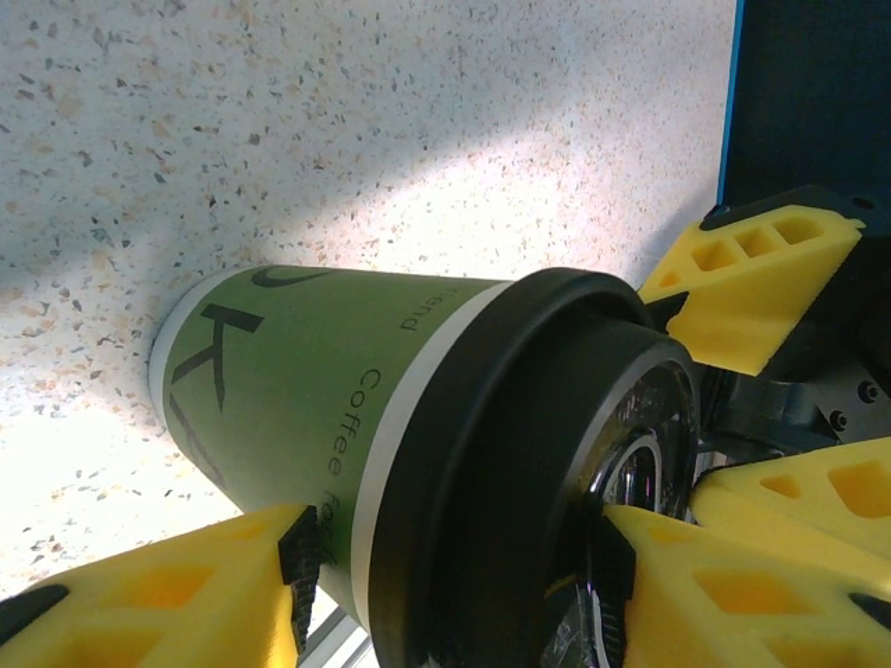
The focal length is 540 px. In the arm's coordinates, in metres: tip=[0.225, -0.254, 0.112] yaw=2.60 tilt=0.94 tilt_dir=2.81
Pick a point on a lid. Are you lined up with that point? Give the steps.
Lid: pixel (528, 459)
Spot straight below the gripper: (452, 532)
Error right in the image: about -0.002 m
Error up in the image: about 0.020 m
Image right, in the arm's axes = (cos(yaw), sin(yaw)) = (cos(2.60), sin(2.60)) = (-0.857, 0.516)
Image up, in the arm's axes = (-sin(yaw), cos(yaw)) = (-0.516, -0.857)
Move = error right * image right + error up * image up = -0.002 * (-0.857, 0.516) + 0.020 * (-0.516, -0.857) = (-0.009, -0.018) m
Goal = tip + move = (0.225, -0.254) + (-0.009, -0.018) = (0.216, -0.272) m
Distance to move = sqrt((-0.009)^2 + (-0.018)^2) = 0.02012 m
Lined up (within 0.02 m)? 0.02012 >= 0.02, so no
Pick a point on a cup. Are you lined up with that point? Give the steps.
Cup: pixel (305, 402)
Spot straight below the gripper: (452, 532)
Error right in the image: about -0.006 m
Error up in the image: about 0.018 m
Image right, in the arm's axes = (cos(yaw), sin(yaw)) = (cos(2.60), sin(2.60)) = (-0.857, 0.516)
Image up, in the arm's axes = (-sin(yaw), cos(yaw)) = (-0.516, -0.857)
Move = error right * image right + error up * image up = -0.006 * (-0.857, 0.516) + 0.018 * (-0.516, -0.857) = (-0.004, -0.019) m
Goal = tip + move = (0.225, -0.254) + (-0.004, -0.019) = (0.221, -0.273) m
Distance to move = sqrt((-0.004)^2 + (-0.019)^2) = 0.019 m
Lined up (within 0.02 m)? 0.019 < 0.02, so yes
